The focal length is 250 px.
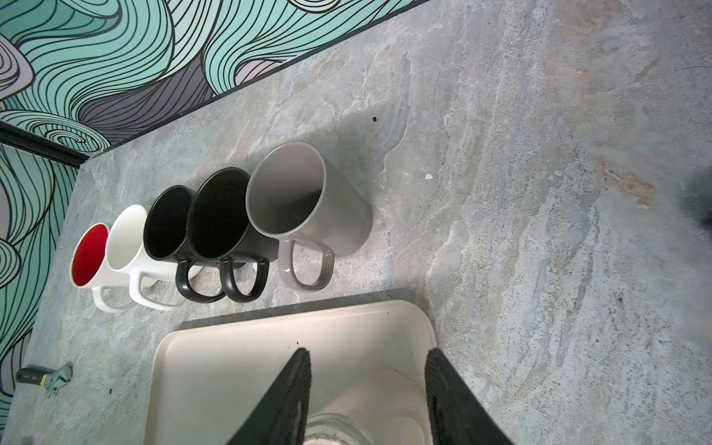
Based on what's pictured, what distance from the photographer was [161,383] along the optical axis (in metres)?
0.34

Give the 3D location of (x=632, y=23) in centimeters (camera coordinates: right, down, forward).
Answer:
(26.9, -18.6, 25.3)

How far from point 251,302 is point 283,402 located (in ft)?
0.98

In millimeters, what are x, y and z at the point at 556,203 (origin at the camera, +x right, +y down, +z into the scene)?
(178, -13, 235)

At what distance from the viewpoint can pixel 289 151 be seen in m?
0.22

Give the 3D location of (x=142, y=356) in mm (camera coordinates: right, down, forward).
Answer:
(-331, 191, 370)

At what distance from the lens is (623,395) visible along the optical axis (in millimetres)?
187

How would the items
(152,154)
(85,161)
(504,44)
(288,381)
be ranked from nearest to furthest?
(288,381), (504,44), (152,154), (85,161)

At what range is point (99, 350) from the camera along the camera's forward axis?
40.7 centimetres

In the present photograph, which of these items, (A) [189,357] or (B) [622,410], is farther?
(A) [189,357]

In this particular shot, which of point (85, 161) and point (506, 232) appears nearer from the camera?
point (506, 232)

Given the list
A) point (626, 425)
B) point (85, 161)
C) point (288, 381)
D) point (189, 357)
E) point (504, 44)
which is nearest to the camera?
point (288, 381)

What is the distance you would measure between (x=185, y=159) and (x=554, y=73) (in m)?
0.57

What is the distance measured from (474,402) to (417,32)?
1.329 feet

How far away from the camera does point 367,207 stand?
0.29 meters

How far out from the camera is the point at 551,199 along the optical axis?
0.778ft

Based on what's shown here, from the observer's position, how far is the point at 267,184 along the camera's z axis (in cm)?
23.6

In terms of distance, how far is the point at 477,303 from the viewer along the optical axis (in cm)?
23.6

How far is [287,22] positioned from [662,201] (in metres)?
0.51

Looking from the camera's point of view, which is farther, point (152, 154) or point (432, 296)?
point (152, 154)

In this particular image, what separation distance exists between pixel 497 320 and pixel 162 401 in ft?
1.40

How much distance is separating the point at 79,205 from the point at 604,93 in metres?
0.93

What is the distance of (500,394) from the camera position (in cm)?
21.3
